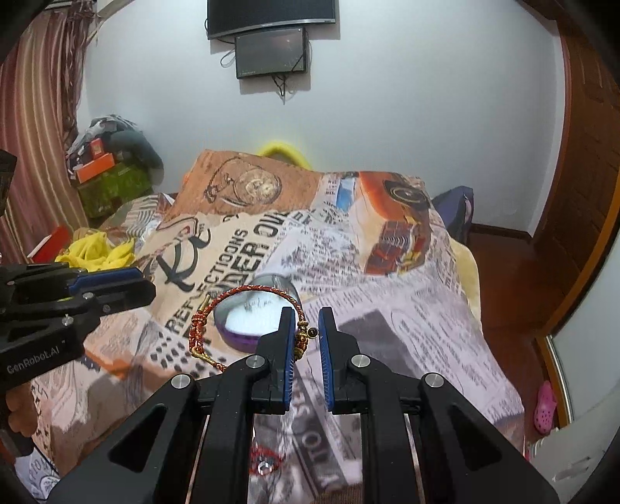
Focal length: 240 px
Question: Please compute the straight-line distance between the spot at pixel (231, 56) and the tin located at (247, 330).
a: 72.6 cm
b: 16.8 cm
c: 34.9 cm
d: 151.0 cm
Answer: d

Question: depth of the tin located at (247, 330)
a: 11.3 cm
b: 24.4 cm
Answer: b

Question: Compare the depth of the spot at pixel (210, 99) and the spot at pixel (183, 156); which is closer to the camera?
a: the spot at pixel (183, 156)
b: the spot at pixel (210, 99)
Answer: b

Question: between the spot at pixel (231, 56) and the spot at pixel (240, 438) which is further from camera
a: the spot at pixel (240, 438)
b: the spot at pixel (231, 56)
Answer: b

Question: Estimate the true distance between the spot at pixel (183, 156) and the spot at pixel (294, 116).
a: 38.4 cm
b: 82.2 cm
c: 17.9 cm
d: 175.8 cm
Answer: b

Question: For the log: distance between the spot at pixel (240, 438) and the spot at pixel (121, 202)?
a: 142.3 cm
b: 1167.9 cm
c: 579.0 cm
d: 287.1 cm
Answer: a

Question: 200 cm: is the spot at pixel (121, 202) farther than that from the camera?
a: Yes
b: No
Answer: b

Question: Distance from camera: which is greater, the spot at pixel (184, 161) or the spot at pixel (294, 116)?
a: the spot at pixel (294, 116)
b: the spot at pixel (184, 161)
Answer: b

